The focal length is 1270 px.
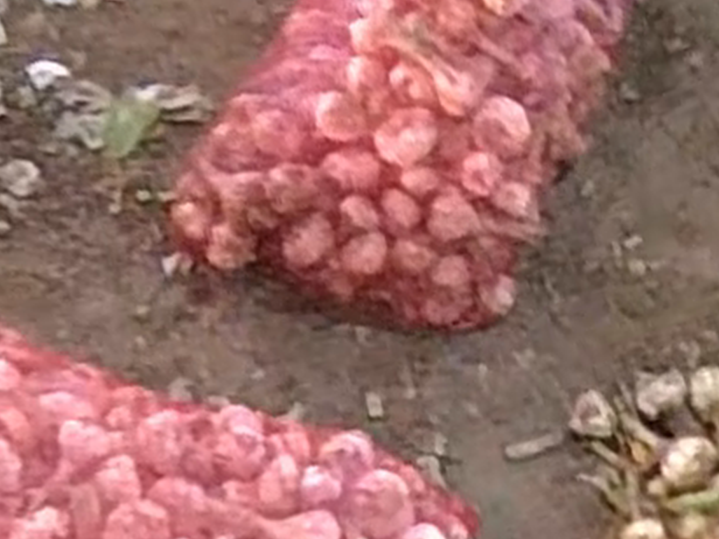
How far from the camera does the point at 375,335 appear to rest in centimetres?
144.7

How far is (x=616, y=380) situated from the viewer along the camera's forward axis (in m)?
1.417

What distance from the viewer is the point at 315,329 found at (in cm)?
147.7

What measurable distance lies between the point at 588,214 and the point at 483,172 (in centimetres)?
24.2

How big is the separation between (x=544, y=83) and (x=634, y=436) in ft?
1.308

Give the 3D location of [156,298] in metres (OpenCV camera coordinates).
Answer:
(-0.232, 0.032, 1.502)

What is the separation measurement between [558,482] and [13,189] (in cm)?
75.1

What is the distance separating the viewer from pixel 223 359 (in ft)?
4.857

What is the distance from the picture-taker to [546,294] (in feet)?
4.821

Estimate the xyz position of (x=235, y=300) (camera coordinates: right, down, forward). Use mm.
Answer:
(-144, 35, 1522)

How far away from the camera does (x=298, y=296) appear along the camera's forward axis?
58.31 inches

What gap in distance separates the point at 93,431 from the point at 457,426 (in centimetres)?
40.3

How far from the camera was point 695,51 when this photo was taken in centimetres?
162.1

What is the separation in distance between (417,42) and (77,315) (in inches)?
20.05

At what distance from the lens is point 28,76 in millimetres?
1622

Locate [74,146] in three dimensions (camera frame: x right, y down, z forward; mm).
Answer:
(-345, -152, 1590)

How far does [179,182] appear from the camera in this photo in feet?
4.968

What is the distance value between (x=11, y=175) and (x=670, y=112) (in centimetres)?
82.2
